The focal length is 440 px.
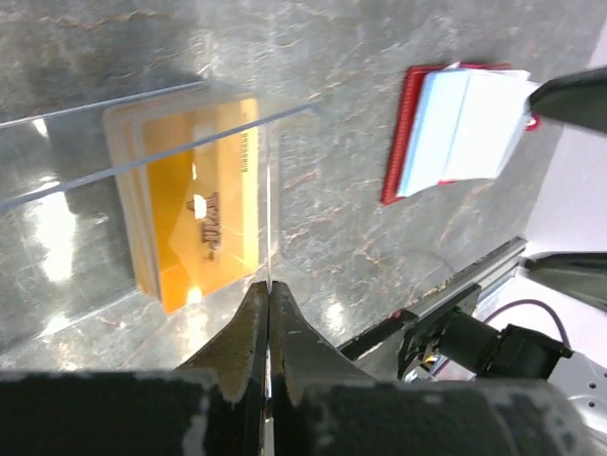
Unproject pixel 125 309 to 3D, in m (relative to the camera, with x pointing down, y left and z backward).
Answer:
(0.040, 0.088, -0.211)

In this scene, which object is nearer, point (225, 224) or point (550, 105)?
point (550, 105)

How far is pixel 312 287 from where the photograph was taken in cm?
33.2

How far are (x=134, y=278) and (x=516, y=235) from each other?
2.187 feet

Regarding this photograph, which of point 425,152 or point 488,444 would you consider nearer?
point 488,444

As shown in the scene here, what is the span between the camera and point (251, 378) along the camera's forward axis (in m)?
0.07

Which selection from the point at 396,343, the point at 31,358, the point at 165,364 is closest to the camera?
the point at 31,358

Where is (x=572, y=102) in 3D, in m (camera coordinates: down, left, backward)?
(-0.042, -0.089, -0.153)

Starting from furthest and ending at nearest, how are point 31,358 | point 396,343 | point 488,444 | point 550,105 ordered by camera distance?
point 396,343, point 31,358, point 550,105, point 488,444

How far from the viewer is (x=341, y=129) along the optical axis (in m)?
0.28

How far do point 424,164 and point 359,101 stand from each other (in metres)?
0.10

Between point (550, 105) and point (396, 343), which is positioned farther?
point (396, 343)

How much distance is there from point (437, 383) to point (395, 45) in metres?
0.29

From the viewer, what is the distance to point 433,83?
31.9cm

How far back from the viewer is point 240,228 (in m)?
0.20

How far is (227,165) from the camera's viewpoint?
0.18 m

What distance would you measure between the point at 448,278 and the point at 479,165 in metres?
0.20

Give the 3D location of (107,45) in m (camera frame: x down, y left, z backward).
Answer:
(-0.068, 0.073, -0.160)

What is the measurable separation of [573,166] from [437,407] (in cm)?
79.1

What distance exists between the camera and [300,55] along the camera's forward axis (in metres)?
0.23

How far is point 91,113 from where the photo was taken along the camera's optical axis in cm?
16.5

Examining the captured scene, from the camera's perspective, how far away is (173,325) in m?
0.24

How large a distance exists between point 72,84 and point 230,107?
0.06 m
